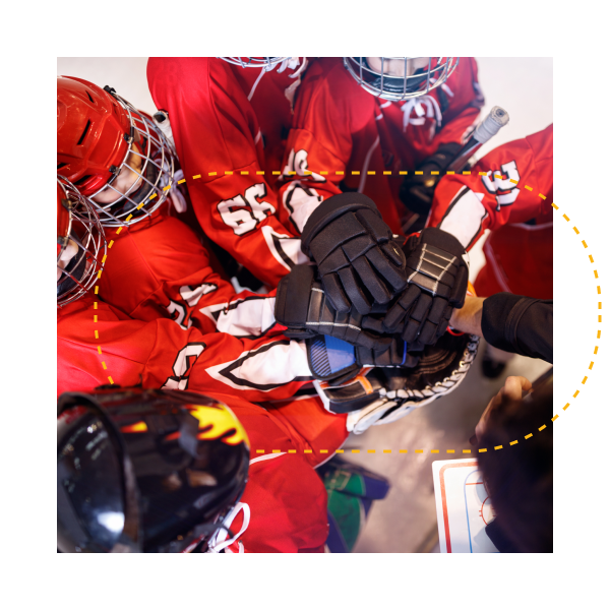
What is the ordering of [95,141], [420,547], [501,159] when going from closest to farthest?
[95,141] → [420,547] → [501,159]

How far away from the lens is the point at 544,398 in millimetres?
1125

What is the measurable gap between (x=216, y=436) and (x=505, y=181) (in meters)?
1.14

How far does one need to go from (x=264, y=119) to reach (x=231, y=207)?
0.33 meters

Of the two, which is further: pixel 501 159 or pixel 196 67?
pixel 501 159

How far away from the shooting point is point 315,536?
1028 mm

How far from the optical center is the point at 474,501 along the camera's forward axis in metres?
1.05

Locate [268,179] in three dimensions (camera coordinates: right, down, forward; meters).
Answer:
(-0.12, -0.42, 1.29)

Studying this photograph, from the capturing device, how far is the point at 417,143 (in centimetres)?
138

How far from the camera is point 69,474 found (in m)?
0.64

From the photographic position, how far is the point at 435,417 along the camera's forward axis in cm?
120

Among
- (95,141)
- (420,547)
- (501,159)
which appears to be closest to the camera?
(95,141)

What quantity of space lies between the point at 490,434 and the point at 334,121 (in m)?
1.06

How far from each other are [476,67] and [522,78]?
16cm

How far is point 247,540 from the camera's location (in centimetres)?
95

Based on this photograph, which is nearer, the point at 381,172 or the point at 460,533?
the point at 460,533

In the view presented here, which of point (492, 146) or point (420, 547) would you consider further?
point (492, 146)

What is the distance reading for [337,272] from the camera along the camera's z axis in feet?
2.97

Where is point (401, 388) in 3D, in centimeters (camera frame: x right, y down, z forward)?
(28, 25, 114)

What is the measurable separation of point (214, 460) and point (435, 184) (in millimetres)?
1145

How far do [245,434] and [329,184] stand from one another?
824 millimetres

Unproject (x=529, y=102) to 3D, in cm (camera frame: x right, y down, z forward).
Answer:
(78, -70, 133)

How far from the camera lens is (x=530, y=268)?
1.34 m
